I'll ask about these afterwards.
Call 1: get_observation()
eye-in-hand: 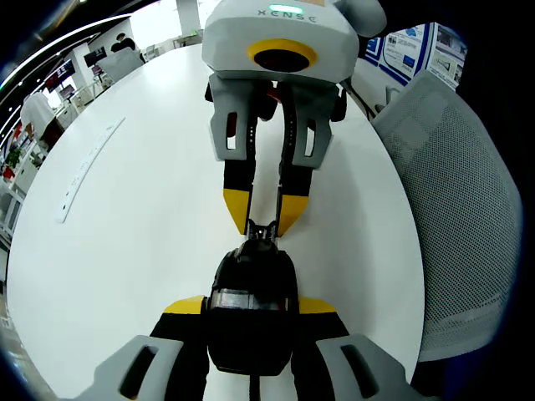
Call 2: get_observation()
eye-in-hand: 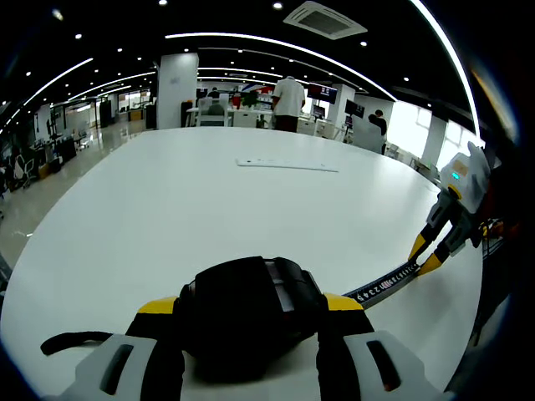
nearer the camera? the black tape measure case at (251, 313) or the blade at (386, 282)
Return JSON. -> {"estimate": "black tape measure case"}
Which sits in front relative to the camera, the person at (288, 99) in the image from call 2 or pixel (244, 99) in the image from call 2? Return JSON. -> {"estimate": "person at (288, 99) in the image from call 2"}
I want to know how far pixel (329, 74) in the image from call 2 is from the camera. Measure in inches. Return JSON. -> {"estimate_in": 178.2}
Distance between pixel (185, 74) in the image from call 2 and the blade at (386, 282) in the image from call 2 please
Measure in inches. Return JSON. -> {"estimate_in": 223.7}
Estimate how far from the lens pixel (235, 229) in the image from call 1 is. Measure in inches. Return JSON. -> {"estimate_in": 6.9}
